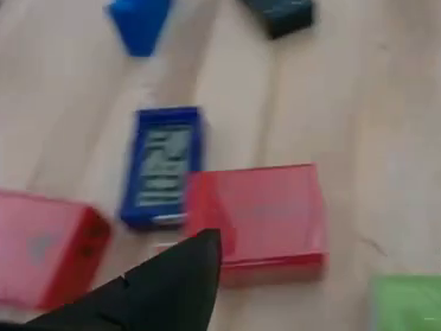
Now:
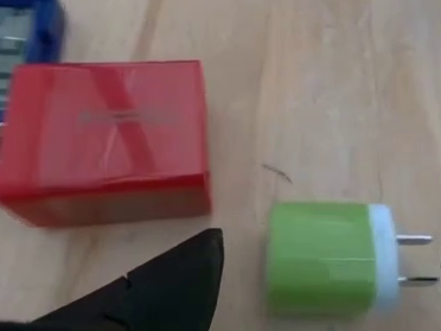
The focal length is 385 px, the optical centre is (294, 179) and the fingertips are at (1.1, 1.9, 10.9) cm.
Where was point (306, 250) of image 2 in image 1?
[404, 313]
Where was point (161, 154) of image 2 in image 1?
[291, 238]
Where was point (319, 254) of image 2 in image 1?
[414, 315]
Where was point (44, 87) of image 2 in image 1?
[209, 191]
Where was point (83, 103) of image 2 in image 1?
[235, 202]
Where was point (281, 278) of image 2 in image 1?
out of view
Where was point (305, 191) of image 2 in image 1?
[397, 262]
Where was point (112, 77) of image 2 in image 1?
[253, 181]
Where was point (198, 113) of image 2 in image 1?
[317, 206]
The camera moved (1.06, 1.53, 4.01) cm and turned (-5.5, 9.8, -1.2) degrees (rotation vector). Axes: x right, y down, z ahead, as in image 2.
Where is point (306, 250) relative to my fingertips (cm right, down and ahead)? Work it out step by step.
Same point in image 1: (404, 313)
Lens distortion: small
Corrected for the turn = (404, 313) rotated by (5.5, -9.8, 1.2) degrees = (331, 271)
Disparity in x = 331 - 306 = 25 px
Pixels from centre = 331 - 294 = 37 px
Depth = (focal length * move right - pixels from centre * move ahead) / disparity = (385 * 1.06 - 37 * 4.01) / 25 = (408.1 - 148.37) / 25 = 259.73 / 25 = 10.4 cm
Right of the camera = (x - centre x) * depth / focal length = (306 - 294) * 10.4 / 385 = 0.3 cm
Down from the camera = (y - centre y) * depth / focal length = (250 - 179) * 10.4 / 385 = 1.9 cm
Offset = (right, down, depth) - fingertips = (0.3, 1.9, 10.4) - (1.1, 1.9, 10.9) = (-0.8, 0.0, -0.5) cm
Would closing now pinch that exact spot? yes
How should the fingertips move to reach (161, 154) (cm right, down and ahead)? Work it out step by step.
Same point in image 1: (291, 238)
Lens distortion: small
Corrected for the turn = (291, 238) rotated by (5.5, -9.8, 1.2) degrees = (224, 200)
Disparity in x = 224 - 161 = 63 px
Pixels from centre = 224 - 294 = -70 px
Depth = (focal length * move right - pixels from centre * move ahead) / disparity = (385 * 1.06 - (-70) * 4.01) / 63 = (408.1 - (-280.7)) / 63 = 688.8 / 63 = 10.9 cm
Right of the camera = (x - centre x) * depth / focal length = (161 - 294) * 10.9 / 385 = -3.8 cm
Down from the camera = (y - centre y) * depth / focal length = (154 - 179) * 10.9 / 385 = -0.7 cm
Offset = (right, down, depth) - fingertips = (-3.8, -0.7, 10.9) - (1.1, 1.9, 10.9) = (-4.9, -2.6, 0.0) cm
Would closing now pinch that exact spot? no
